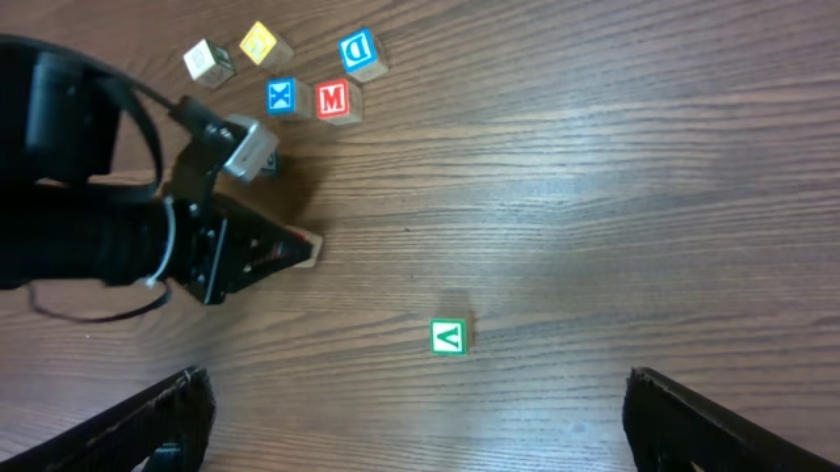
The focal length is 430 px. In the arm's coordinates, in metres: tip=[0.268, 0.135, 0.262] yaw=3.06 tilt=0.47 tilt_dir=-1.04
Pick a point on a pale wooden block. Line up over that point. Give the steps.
Pale wooden block: at (336, 92)
Where the gripper would land: (509, 261)
Offset right in the picture ≈ -0.145 m
Offset up in the picture ≈ 0.142 m
Picture right, in the arm's axes = (cos(yaw), sin(yaw)) = (cos(3.06), sin(3.06)) = (-0.997, 0.082)
Picture up, in the arm's axes = (-sin(yaw), cos(yaw)) = (-0.082, -0.997)
Move = offset right × picture right + offset up × picture up = -0.145 × (-0.997, 0.082) + 0.142 × (-0.082, -0.997) = (0.133, -0.153) m
Goal = tip + move = (0.268, 0.135) + (0.133, -0.153) = (0.401, -0.018) m
Length of the move = √(0.133² + (-0.153)²) = 0.203 m
Lined up before the move (within 0.02 m)? 0.203 ≥ 0.02, so no
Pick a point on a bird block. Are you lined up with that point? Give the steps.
Bird block: at (208, 60)
Where the gripper would land: (509, 261)
Offset right in the picture ≈ -0.284 m
Offset up in the picture ≈ 0.183 m
Picture right, in the arm's axes = (cos(yaw), sin(yaw)) = (cos(3.06), sin(3.06)) = (-0.997, 0.082)
Picture up, in the arm's axes = (-sin(yaw), cos(yaw)) = (-0.082, -0.997)
Move = offset right × picture right + offset up × picture up = -0.284 × (-0.997, 0.082) + 0.183 × (-0.082, -0.997) = (0.268, -0.206) m
Goal = tip + move = (0.268, 0.135) + (0.268, -0.206) = (0.536, -0.071) m
Length of the move = √(0.268² + (-0.206)²) = 0.338 m
Lined up (within 0.02 m)? 0.338 ≥ 0.02, so no
